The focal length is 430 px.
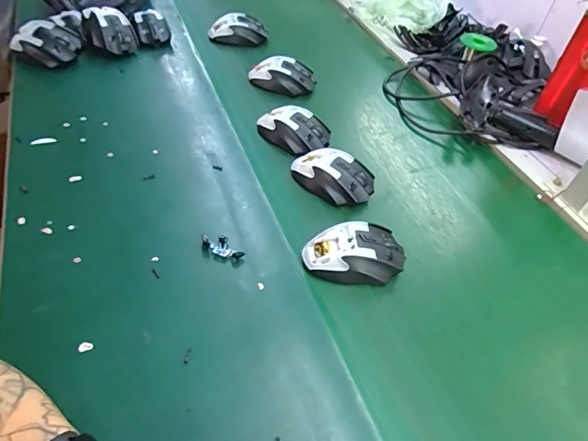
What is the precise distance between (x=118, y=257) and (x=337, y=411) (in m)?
0.28

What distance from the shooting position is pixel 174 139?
2.046 feet

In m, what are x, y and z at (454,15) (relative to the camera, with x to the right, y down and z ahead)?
(0.364, -0.463, 0.974)

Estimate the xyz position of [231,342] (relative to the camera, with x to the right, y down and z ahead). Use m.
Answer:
(-0.061, 0.119, 0.412)

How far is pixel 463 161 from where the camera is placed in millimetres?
701

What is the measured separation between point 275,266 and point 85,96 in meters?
0.43

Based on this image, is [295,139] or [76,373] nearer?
[76,373]

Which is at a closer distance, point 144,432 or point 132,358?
point 144,432

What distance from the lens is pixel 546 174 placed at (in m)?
0.65

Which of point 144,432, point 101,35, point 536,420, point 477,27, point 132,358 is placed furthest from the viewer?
point 477,27

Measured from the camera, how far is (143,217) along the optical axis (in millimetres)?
519

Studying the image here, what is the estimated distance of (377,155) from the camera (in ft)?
2.14

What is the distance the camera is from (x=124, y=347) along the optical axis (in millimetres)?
396

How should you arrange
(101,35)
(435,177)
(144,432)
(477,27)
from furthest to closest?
(477,27) → (101,35) → (435,177) → (144,432)

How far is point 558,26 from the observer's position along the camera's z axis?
86.0cm

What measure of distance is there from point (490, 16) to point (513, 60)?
0.23m

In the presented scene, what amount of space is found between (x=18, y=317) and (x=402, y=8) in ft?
3.15

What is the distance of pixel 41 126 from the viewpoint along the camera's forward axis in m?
0.61

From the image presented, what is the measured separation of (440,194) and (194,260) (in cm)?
35.8

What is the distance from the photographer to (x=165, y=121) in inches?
25.66

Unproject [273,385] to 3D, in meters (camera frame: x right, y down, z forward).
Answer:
(-0.018, 0.151, 0.384)

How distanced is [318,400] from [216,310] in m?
0.14

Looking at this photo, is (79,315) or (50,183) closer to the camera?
(79,315)
